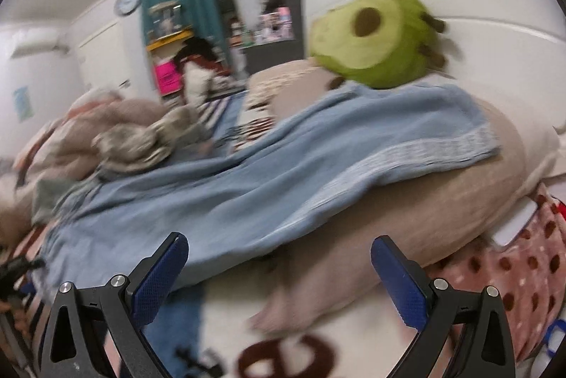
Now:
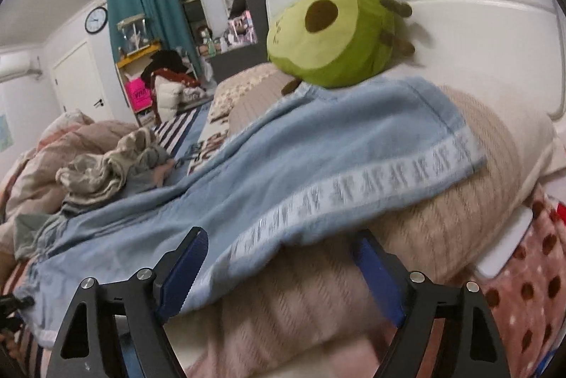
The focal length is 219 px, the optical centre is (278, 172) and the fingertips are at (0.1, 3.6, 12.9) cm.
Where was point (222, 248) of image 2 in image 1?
[300, 201]
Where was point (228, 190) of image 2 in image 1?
[295, 159]
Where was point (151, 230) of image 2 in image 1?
[207, 193]
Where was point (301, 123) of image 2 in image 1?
[359, 110]
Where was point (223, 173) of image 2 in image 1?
[287, 146]
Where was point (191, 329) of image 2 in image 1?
[250, 281]
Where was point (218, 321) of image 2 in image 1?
[287, 267]
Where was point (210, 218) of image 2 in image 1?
[281, 180]
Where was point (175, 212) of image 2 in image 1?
[236, 178]
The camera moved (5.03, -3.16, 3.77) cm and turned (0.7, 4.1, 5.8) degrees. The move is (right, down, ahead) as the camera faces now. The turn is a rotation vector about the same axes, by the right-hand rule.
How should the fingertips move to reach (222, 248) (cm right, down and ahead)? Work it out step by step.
In image 1: (300, 201)
Lens distortion: small
Without the rotation = (300, 201) rotated by (-0.7, -4.1, -5.8) degrees = (287, 202)
Shift in x = 287 - 222 = 65 px
Pixels from centre = 287 - 278 = 9 px
Depth = (focal length * move right - pixels from centre * move ahead) / shift = (219 * 5.03 - 9 * 3.77) / 65 = (1101.57 - 33.93) / 65 = 1067.64 / 65 = 16.4 cm
Right of the camera ≈ -4.5 cm
Down from the camera ≈ 6.1 cm
Offset = (right, down, depth) - fingertips = (-4.5, 6.1, 16.4) - (0.1, 3.6, 12.9) = (-4.6, 2.5, 3.5) cm
If I closed now, would that point be between the fingertips? no
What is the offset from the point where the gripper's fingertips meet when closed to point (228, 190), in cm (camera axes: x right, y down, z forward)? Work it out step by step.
In image 1: (295, 159)
Lens distortion: small
Without the rotation = (295, 159) rotated by (-0.7, -4.1, -5.8) degrees = (278, 161)
Shift in x = 278 - 228 = 50 px
Pixels from centre = 278 - 278 = 0 px
Depth = (focal length * move right - pixels from centre * move ahead) / shift = (219 * 5.03 - 0 * 3.77) / 50 = (1101.57 - 0) / 50 = 1101.57 / 50 = 22.0 cm
Right of the camera = (x - centre x) * depth / focal length = (228 - 278) * 22.0 / 219 = -5.0 cm
Down from the camera = (y - centre y) * depth / focal length = (190 - 172) * 22.0 / 219 = 1.8 cm
Offset = (right, down, depth) - fingertips = (-5.0, 1.8, 22.0) - (0.1, 3.6, 12.9) = (-5.1, -1.8, 9.1) cm
If I closed now, would that point be between the fingertips? no
